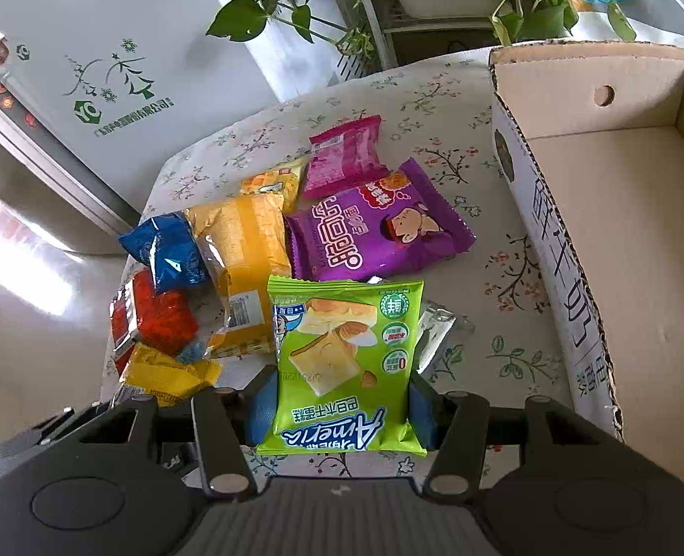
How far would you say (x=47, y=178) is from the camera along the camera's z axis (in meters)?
0.565

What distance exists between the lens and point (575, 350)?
15.0cm

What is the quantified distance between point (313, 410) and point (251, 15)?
0.309 meters

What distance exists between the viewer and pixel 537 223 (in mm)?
182

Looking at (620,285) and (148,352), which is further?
(148,352)

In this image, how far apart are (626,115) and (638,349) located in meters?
0.179

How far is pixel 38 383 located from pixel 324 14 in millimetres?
1177

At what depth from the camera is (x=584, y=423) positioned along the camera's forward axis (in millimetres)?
67

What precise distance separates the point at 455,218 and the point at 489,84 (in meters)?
0.200

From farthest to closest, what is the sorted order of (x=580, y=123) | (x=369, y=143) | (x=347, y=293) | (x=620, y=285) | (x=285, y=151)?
(x=285, y=151), (x=369, y=143), (x=580, y=123), (x=620, y=285), (x=347, y=293)

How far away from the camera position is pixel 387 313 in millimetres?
137

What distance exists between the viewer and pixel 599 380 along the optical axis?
0.391 ft

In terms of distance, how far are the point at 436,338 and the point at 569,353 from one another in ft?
0.236

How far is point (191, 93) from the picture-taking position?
40.0cm

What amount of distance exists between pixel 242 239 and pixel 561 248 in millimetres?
176

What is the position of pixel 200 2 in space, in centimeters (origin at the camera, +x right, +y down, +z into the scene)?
(-14.1, -27.7, 27.6)

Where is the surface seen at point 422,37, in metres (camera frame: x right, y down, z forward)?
(0.174, -0.524, 0.673)

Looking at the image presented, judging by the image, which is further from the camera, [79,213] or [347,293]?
[79,213]

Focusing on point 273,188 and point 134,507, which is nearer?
point 134,507

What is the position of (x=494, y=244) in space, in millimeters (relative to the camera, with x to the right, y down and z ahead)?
(98, -22, 224)

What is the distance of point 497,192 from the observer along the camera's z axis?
0.243 m

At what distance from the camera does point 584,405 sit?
5.49 inches

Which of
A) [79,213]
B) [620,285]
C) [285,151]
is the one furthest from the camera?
[79,213]
